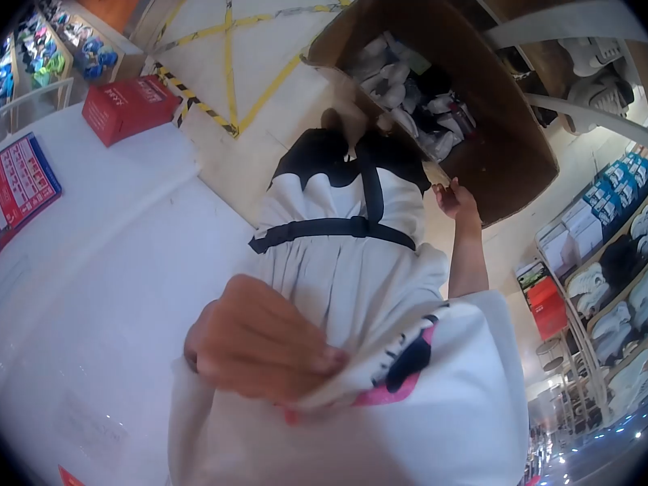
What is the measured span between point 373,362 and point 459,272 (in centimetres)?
33.6

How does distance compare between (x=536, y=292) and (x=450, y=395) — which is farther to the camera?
(x=536, y=292)

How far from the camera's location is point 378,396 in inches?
5.70

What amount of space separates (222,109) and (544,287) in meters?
2.100

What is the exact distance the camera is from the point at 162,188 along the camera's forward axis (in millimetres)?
1092

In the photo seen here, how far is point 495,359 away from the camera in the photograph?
17.5cm

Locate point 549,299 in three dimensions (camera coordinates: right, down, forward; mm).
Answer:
(1340, 342, 993)

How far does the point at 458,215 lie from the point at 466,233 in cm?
5.3

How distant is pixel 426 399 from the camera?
0.474 ft

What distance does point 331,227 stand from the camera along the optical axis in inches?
13.17

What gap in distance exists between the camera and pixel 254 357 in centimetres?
12.3

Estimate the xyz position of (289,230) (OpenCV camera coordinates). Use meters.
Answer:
(-0.049, -0.017, 0.351)

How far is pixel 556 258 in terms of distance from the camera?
0.947m

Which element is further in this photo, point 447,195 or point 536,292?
point 536,292

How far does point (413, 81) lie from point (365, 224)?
0.920 m

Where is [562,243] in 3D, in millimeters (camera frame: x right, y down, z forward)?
(1364, 5, 924)

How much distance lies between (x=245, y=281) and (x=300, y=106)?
1179mm

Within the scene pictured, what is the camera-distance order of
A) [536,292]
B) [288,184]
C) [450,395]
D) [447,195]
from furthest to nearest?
[536,292] → [447,195] → [288,184] → [450,395]

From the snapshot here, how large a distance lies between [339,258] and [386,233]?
9.5 cm

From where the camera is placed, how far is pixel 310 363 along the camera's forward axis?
0.454 feet

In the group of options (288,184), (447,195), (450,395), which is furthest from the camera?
(447,195)

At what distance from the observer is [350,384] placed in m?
0.134
